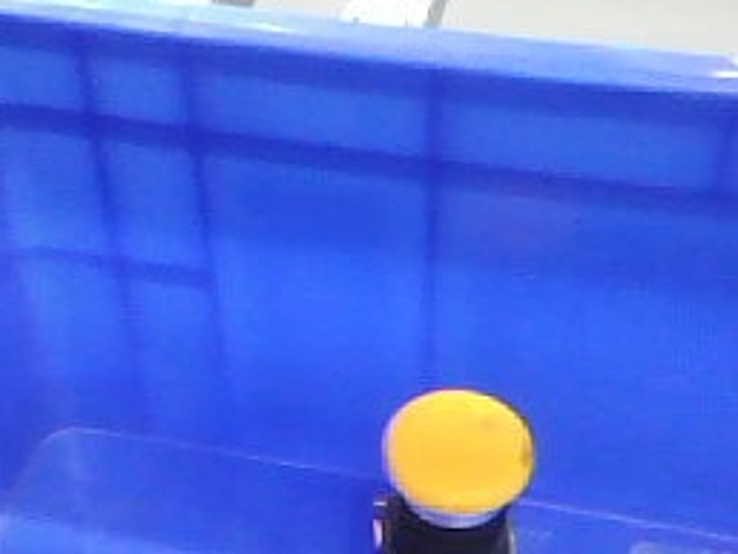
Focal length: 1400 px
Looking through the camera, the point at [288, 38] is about 33.4 centimetres away.
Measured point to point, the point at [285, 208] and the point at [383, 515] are 8.4 centimetres apart.
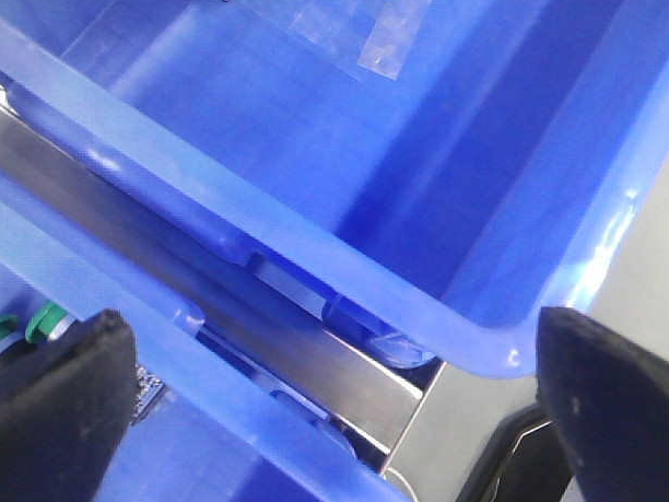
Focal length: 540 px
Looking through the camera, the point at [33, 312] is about 31.6 centimetres away.
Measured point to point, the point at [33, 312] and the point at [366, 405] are 19.9 centimetres apart.
